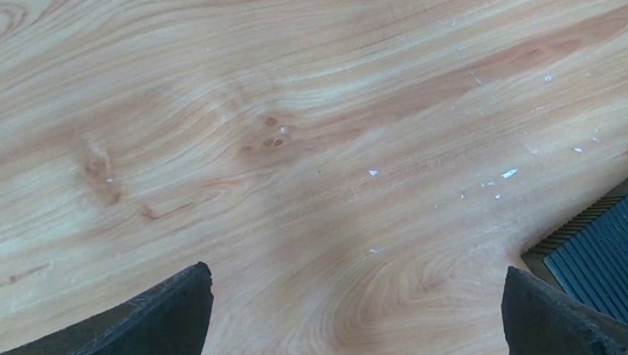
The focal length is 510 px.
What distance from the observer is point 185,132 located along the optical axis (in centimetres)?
26.8

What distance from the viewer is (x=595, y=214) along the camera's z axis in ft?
0.744

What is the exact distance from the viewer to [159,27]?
0.275 meters

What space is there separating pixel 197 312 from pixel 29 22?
0.713 feet

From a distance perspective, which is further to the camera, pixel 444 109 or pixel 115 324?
pixel 444 109

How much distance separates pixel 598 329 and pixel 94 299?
241 millimetres

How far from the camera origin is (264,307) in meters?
0.256

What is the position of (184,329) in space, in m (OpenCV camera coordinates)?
(-0.032, 0.038, 0.126)

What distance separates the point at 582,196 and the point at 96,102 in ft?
0.838

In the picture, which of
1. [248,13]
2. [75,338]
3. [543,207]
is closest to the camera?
[75,338]

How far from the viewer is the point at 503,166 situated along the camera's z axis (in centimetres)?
25.4

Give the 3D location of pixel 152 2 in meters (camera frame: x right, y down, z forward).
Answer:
(-0.083, -0.090, 0.277)

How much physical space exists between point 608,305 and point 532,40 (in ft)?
0.456

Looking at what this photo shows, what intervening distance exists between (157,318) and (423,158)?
17.8 cm

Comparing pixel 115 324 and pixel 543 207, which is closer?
pixel 115 324

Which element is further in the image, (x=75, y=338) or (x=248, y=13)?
(x=248, y=13)

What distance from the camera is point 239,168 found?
0.867 feet

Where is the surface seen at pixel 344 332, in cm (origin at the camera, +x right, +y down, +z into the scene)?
(1.6, 7.9, 25.1)

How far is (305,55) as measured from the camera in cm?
26.8

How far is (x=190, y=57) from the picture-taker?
10.73 inches

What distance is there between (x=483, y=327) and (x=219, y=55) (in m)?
0.195

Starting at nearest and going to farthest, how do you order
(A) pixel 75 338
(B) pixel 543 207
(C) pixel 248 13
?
(A) pixel 75 338 → (B) pixel 543 207 → (C) pixel 248 13

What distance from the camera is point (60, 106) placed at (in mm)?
275
